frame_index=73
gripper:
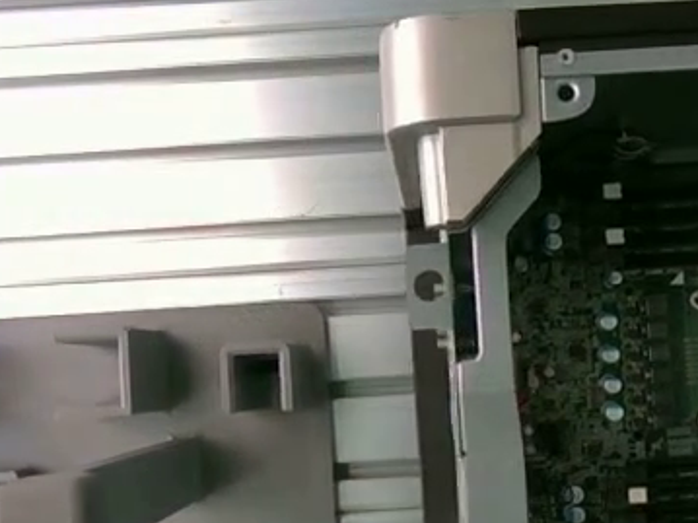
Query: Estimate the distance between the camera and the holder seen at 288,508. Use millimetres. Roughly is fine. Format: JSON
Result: {"answer_mm": 363}
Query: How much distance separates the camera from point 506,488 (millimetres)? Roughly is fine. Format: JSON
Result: {"answer_mm": 195}
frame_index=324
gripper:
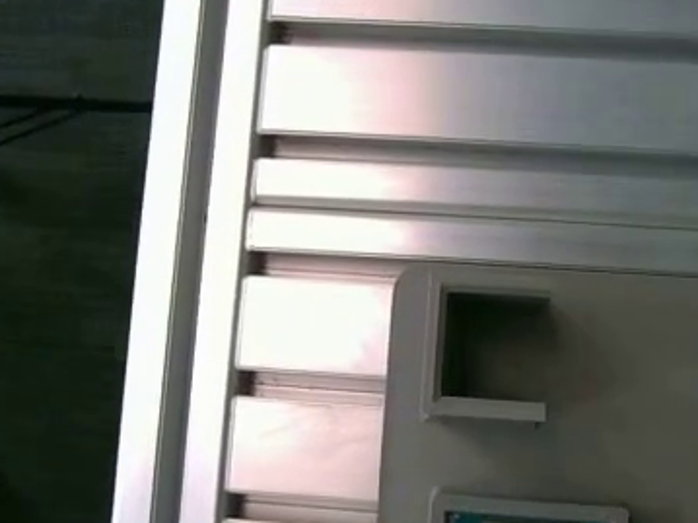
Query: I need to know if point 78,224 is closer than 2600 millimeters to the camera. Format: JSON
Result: {"answer": true}
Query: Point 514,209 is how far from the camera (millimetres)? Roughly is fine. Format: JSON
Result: {"answer_mm": 252}
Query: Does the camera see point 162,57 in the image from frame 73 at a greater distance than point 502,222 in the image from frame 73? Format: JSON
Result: {"answer": true}
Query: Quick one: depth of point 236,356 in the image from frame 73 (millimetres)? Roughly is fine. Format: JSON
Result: {"answer_mm": 340}
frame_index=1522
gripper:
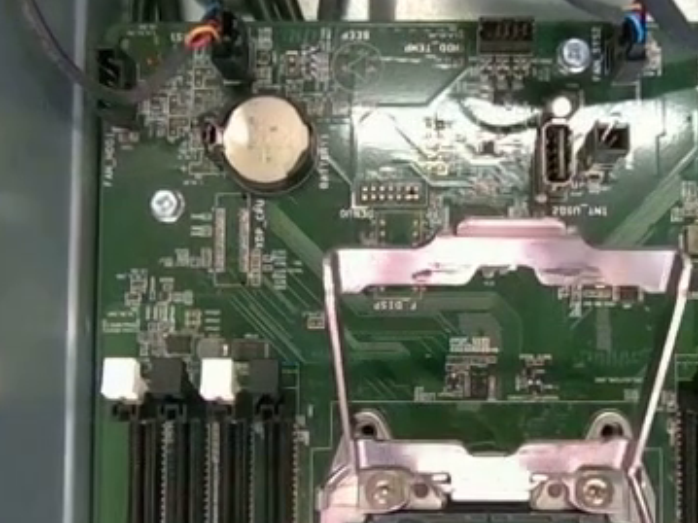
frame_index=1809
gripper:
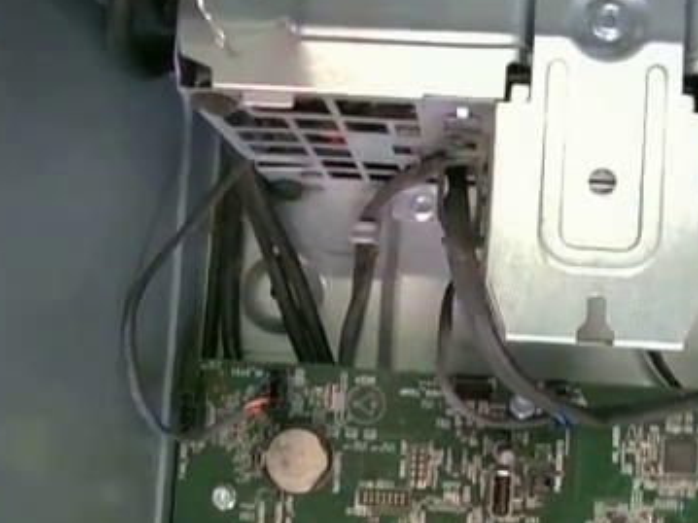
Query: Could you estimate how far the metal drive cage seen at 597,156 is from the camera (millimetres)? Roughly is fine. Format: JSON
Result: {"answer_mm": 167}
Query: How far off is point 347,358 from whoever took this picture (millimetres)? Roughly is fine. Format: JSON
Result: {"answer_mm": 263}
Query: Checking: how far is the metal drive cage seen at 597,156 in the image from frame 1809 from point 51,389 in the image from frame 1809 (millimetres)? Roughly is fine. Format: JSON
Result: {"answer_mm": 134}
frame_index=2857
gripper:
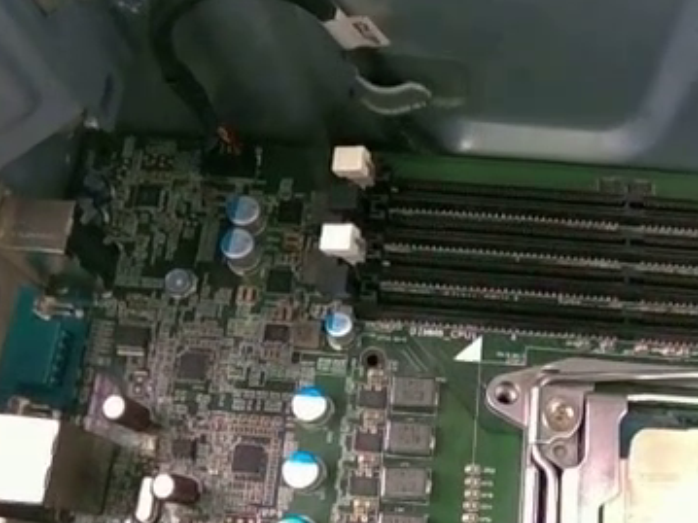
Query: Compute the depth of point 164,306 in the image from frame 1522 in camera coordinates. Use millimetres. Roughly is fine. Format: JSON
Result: {"answer_mm": 184}
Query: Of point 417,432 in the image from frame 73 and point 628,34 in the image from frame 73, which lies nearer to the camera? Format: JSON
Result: {"answer": "point 628,34 in the image from frame 73"}
